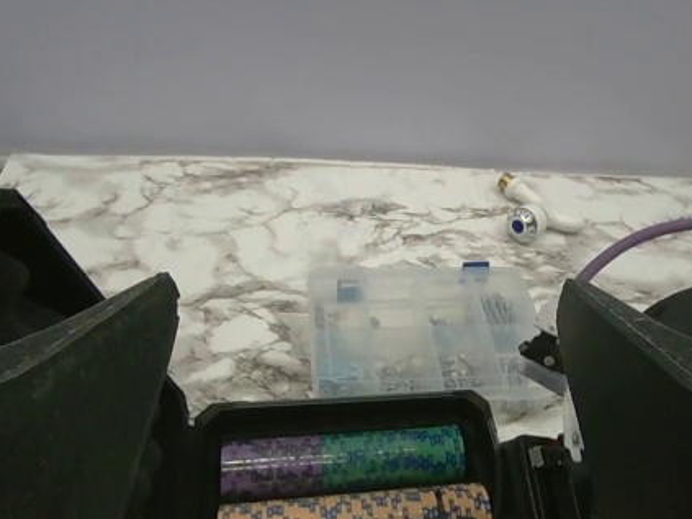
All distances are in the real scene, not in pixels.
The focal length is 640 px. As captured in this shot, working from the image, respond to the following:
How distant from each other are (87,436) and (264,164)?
25.74 inches

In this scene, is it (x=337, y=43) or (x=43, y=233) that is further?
(x=337, y=43)

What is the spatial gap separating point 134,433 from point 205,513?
0.324 m

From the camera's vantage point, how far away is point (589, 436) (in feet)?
0.415

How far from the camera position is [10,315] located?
324mm

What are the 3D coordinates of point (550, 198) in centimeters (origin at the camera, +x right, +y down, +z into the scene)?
(24.5, -7.2, 74.8)

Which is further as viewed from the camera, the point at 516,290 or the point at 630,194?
the point at 630,194

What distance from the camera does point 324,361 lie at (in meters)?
0.519

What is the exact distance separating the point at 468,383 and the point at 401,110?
0.340 meters

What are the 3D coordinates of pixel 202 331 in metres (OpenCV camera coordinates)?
(-0.125, 0.062, 0.577)

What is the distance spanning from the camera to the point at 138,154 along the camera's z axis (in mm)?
746

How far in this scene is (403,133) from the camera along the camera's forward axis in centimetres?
74.3

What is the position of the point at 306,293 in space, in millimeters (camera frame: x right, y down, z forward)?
(-36, 32, 614)

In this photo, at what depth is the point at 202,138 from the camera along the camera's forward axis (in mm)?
738

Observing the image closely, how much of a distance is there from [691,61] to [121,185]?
65.3 centimetres

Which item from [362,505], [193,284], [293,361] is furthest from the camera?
[193,284]

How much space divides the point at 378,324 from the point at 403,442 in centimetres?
11.6

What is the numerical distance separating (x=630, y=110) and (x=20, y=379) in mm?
772

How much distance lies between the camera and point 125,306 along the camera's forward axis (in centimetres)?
12.8

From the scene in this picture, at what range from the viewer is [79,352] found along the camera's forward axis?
0.109 m

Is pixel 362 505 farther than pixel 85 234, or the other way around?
pixel 85 234

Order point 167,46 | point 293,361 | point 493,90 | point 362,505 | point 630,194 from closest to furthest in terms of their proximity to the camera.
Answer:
point 362,505, point 293,361, point 167,46, point 493,90, point 630,194

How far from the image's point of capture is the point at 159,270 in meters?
0.623
